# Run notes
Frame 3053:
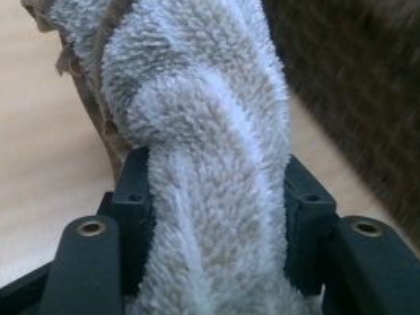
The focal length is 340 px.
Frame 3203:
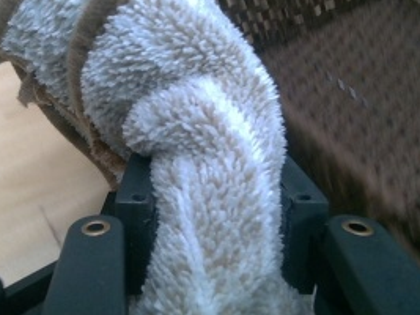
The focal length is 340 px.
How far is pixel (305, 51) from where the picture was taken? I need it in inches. 11.8 inches.
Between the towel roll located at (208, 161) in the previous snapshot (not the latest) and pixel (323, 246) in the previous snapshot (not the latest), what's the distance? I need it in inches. 1.3 inches.
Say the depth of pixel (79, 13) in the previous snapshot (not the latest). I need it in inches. 3.6 inches.
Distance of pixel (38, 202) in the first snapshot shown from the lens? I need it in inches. 6.3 inches.
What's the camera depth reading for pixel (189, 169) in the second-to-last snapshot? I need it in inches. 3.1 inches.
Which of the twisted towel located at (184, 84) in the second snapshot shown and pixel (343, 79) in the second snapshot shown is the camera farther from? Pixel (343, 79) in the second snapshot shown.
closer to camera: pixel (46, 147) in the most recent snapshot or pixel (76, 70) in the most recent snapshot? Pixel (76, 70) in the most recent snapshot.
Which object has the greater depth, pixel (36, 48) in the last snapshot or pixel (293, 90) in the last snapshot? Pixel (293, 90) in the last snapshot.
